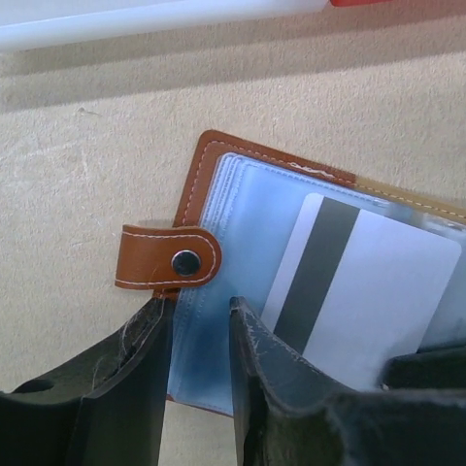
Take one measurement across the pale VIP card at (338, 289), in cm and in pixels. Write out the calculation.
Physical size ≈ 5.9 cm
Edge pixels: (279, 267), (428, 324)
Size in the image = √((428 − 279)² + (324 − 267)²) = 160 px
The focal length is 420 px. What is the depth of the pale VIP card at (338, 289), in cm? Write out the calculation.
Distance from the camera = focal length × physical size / size in the image = 420 × 5.9 / 160 = 15.5 cm
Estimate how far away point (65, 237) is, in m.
0.155
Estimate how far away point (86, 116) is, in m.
0.147
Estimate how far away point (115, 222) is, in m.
0.154
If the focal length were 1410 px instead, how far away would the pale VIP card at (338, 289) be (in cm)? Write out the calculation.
Distance from the camera = focal length × physical size / size in the image = 1410 × 5.9 / 160 = 52.0 cm
